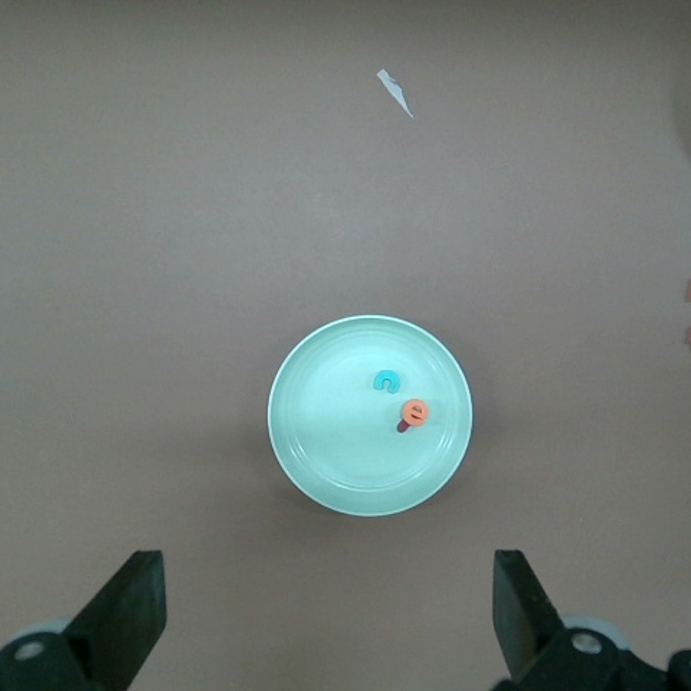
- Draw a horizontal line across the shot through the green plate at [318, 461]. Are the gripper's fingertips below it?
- Yes
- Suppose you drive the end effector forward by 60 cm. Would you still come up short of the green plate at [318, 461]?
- No
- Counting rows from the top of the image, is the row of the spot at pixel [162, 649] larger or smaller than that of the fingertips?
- Larger
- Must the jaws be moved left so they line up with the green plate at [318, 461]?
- Yes
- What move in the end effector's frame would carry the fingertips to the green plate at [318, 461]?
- Left by 3.7 cm, down by 8.1 cm, forward by 38.7 cm
